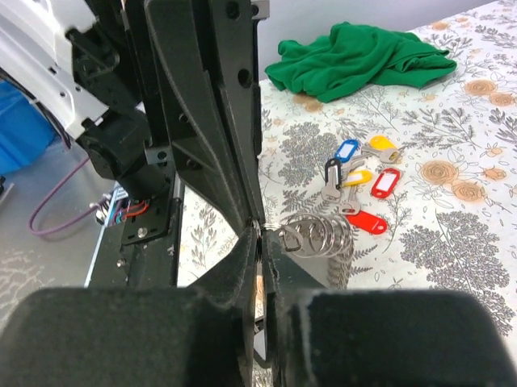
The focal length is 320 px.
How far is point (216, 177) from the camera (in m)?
0.165
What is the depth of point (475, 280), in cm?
28.2
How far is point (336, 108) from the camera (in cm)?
51.7
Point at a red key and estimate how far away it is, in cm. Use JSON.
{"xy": [365, 221], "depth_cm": 35.5}
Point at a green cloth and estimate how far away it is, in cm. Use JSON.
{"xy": [329, 68], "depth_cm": 51.8}
